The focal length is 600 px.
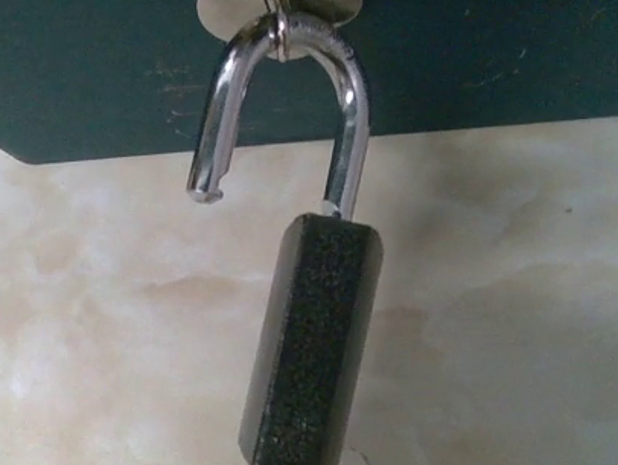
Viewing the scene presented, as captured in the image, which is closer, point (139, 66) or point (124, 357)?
point (139, 66)

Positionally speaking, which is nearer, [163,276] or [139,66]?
[139,66]

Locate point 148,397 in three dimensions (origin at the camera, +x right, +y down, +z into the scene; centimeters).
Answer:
(-3.3, 3.3, 11.7)

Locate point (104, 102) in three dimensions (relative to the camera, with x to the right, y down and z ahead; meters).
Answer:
(-0.039, -0.024, 0.112)

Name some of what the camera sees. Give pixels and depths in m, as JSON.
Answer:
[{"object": "padlock", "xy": [312, 348], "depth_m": 0.066}]

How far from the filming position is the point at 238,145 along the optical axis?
0.129 metres

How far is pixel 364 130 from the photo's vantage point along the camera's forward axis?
84 mm

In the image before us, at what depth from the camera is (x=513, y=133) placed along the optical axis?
0.383ft

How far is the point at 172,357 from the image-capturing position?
0.119 meters

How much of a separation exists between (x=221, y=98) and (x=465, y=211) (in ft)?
0.183

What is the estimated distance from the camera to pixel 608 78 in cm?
10.2

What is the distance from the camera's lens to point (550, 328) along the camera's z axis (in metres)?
0.105

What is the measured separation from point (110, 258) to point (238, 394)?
43mm

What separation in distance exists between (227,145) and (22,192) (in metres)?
0.086

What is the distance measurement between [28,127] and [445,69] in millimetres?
83

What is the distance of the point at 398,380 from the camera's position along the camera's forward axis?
0.354 ft

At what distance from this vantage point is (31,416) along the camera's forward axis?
12.2 cm
